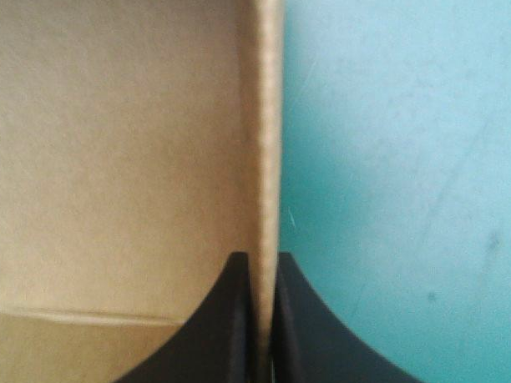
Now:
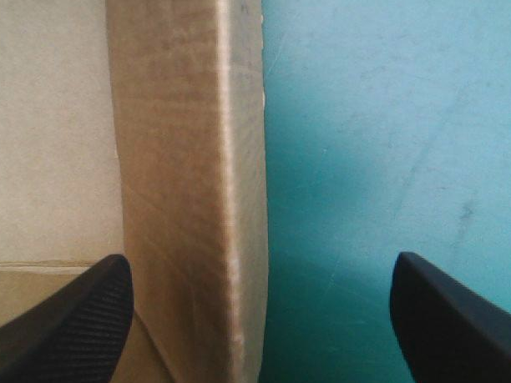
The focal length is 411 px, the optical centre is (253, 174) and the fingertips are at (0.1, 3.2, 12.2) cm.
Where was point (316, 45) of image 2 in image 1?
[344, 71]
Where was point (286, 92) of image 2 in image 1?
[315, 117]
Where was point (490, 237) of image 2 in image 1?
out of view
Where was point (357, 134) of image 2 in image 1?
[384, 161]
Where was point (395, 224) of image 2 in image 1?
[421, 253]
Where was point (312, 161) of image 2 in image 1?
[339, 186]
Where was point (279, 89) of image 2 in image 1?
[307, 114]
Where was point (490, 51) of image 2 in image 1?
out of view
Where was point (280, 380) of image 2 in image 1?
out of view
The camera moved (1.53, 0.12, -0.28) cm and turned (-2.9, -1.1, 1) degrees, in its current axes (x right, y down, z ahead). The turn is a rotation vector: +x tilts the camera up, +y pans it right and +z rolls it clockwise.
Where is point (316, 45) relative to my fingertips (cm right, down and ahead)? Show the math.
Same point in image 1: (344, 71)
Lens distortion: small
Without the rotation = (344, 71) rotated by (2.9, 1.1, -1) degrees = (352, 46)
Disparity in x = 352 - 316 = 36 px
Pixels from centre = 352 - 253 = 99 px
Depth = (focal length * move right - pixels from centre * move ahead) / disparity = (411 * 1.53 - 99 * (-0.28)) / 36 = (628.83 - (-27.72)) / 36 = 656.55 / 36 = 18.2 cm
Right of the camera = (x - centre x) * depth / focal length = (316 - 253) * 18.2 / 411 = 2.8 cm
Down from the camera = (y - centre y) * depth / focal length = (45 - 174) * 18.2 / 411 = -5.7 cm
From the fingertips = (right, down, depth) - fingertips = (2.8, -5.7, 18.2) - (0.1, 3.2, 12.2) = (2.7, -8.9, 6.0) cm
Between the fingers? no
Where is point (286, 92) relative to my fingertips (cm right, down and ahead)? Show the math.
Same point in image 1: (315, 117)
Lens distortion: small
Without the rotation = (315, 117) rotated by (2.9, 1.1, -1) degrees = (322, 94)
Disparity in x = 322 - 286 = 36 px
Pixels from centre = 322 - 253 = 69 px
Depth = (focal length * move right - pixels from centre * move ahead) / disparity = (411 * 1.53 - 69 * (-0.28)) / 36 = (628.83 - (-19.32)) / 36 = 648.15 / 36 = 18.0 cm
Right of the camera = (x - centre x) * depth / focal length = (286 - 253) * 18.0 / 411 = 1.4 cm
Down from the camera = (y - centre y) * depth / focal length = (92 - 174) * 18.0 / 411 = -3.6 cm
From the fingertips = (right, down, depth) - fingertips = (1.4, -3.6, 18.0) - (0.1, 3.2, 12.2) = (1.3, -6.8, 5.8) cm
Between the fingers? no
